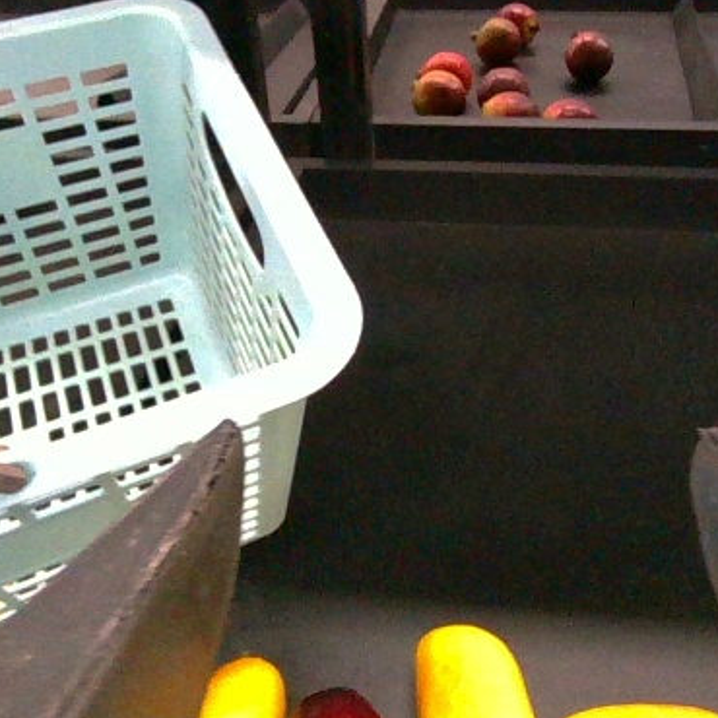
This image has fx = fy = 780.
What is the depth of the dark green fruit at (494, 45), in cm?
126.1
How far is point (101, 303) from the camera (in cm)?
52.6
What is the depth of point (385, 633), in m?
0.498
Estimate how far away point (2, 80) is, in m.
0.416
